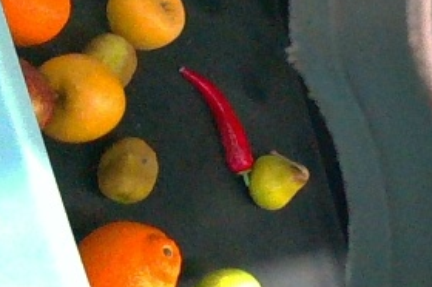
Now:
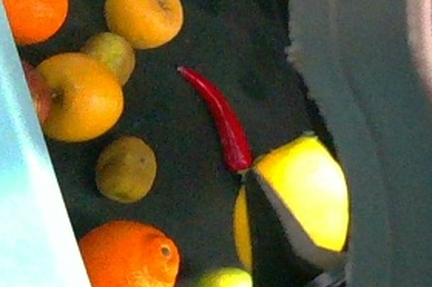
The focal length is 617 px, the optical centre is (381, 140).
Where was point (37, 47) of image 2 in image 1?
[39, 48]
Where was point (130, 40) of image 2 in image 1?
[132, 42]
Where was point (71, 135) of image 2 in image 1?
[73, 135]
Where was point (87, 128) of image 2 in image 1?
[89, 129]
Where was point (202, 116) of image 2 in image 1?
[204, 117]
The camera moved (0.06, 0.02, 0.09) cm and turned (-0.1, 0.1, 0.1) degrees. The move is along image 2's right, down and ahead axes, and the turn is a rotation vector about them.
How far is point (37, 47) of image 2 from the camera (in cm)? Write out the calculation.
Same point in image 1: (39, 48)
Lens distortion: small
Corrected for the turn = (39, 48) rotated by (0.1, -0.1, -0.1) degrees = (37, 47)
Shift in x = 37 - 37 = 0 px, too small to triangulate
Depth ~ 58.9 cm
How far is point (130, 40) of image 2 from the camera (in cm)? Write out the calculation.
Same point in image 1: (132, 42)
Lens distortion: small
Corrected for the turn = (132, 42) rotated by (0.1, -0.1, -0.1) degrees = (131, 41)
Shift in x = 131 - 130 = 1 px, too small to triangulate
Depth ~ 66.0 cm
